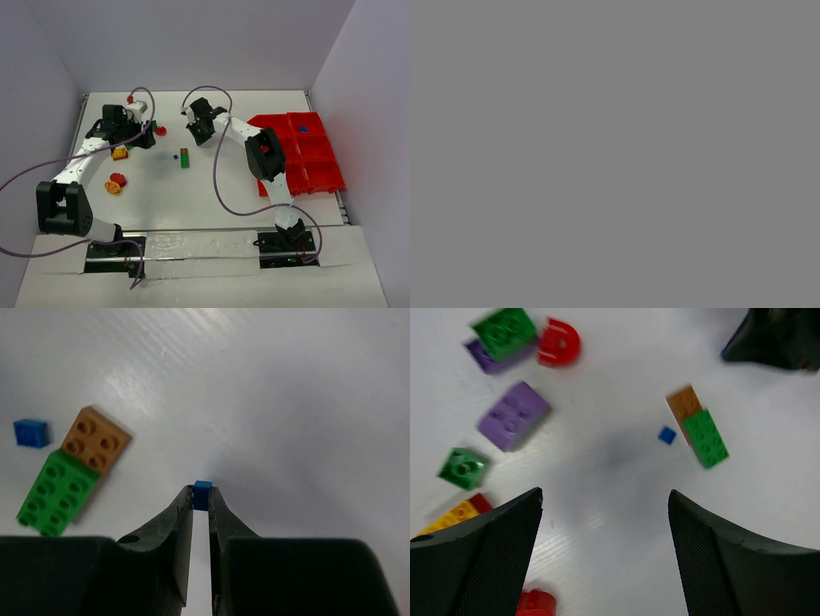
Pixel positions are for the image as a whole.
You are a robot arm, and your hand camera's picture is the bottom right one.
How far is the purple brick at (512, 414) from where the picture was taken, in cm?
Roughly 21.8 cm
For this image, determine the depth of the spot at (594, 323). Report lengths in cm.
Roughly 27.1 cm
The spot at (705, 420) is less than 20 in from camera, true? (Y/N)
Y
